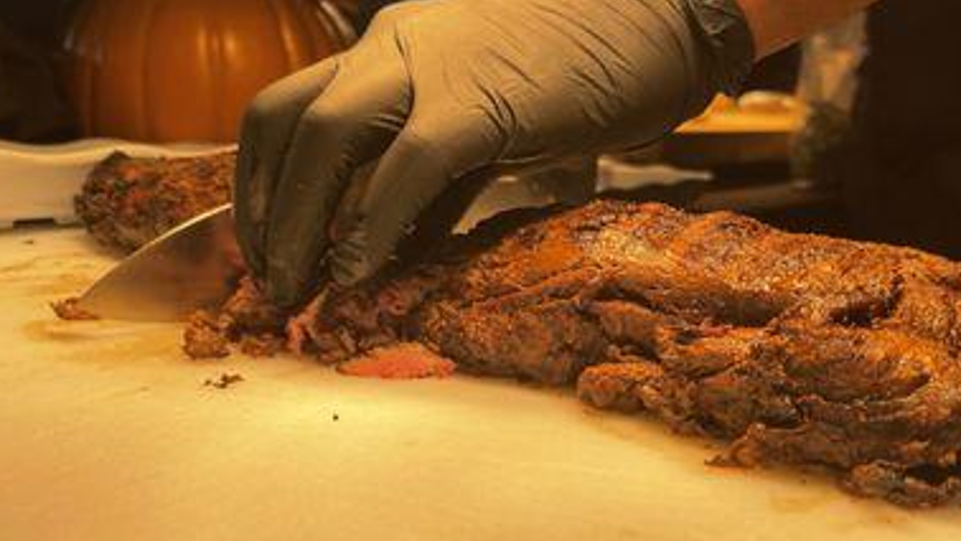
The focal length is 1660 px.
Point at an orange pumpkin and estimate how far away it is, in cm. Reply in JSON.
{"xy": [184, 46], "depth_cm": 94.4}
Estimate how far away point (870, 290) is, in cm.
54.3
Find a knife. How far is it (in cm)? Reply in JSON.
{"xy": [219, 257], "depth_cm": 64.2}
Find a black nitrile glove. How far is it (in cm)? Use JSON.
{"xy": [476, 100], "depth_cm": 59.4}
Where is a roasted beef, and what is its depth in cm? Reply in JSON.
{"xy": [753, 346], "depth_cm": 54.2}
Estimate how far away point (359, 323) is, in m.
0.614
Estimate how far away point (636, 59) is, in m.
0.625
